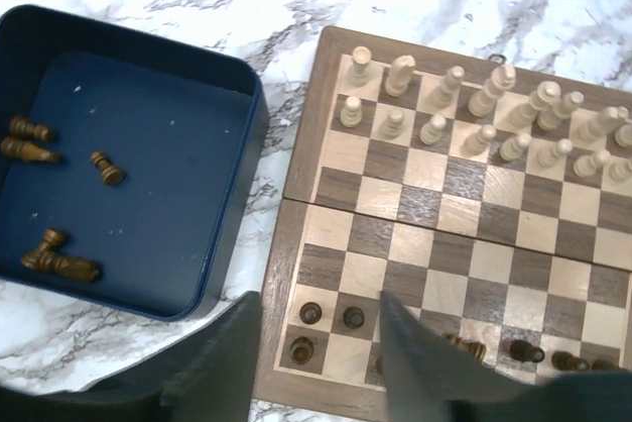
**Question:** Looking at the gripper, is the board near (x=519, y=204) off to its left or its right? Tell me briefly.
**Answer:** Right!

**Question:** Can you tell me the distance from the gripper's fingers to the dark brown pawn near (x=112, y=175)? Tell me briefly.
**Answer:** 253 mm in a straight line.

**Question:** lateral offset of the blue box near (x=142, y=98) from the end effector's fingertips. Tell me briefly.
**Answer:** It comes to 150 mm to the left.

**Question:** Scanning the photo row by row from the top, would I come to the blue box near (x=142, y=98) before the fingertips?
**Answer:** Yes.

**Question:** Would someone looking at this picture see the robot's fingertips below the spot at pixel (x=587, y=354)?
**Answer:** No.

